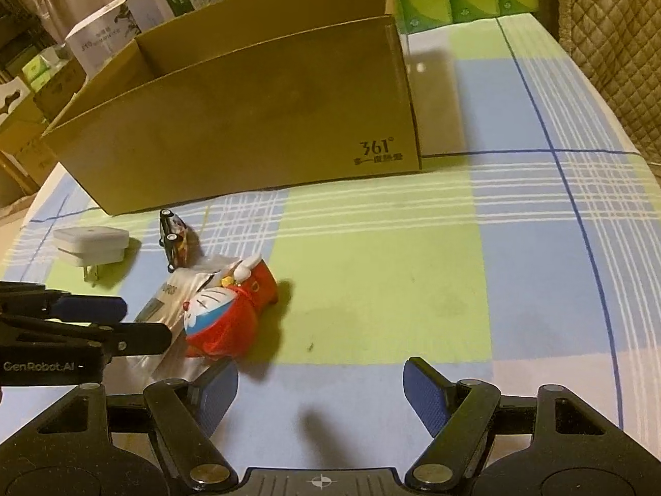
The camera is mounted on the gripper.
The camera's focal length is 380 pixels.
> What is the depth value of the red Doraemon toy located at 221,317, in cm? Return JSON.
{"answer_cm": 20.1}
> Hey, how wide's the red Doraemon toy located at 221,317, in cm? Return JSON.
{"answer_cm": 3.9}
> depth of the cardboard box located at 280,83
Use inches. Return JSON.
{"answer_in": 8.9}
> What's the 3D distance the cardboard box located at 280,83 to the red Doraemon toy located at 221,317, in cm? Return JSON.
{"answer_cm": 15.2}
